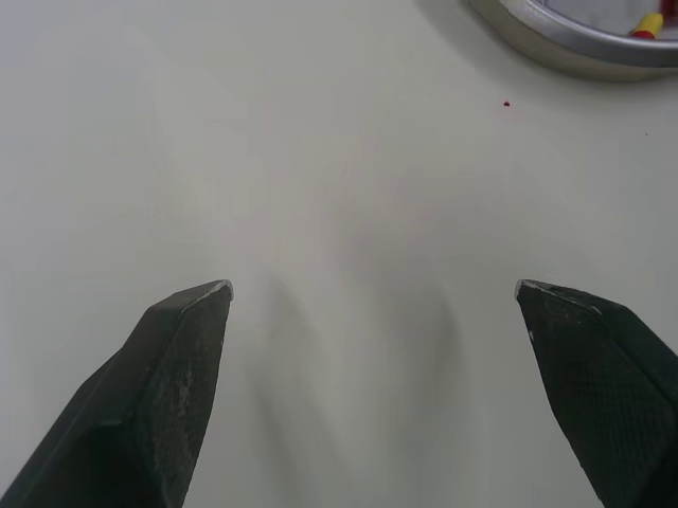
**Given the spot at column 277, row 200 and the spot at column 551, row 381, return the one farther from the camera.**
The spot at column 277, row 200

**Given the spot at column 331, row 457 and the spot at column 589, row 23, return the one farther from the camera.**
The spot at column 589, row 23

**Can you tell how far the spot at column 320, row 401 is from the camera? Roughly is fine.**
126 mm

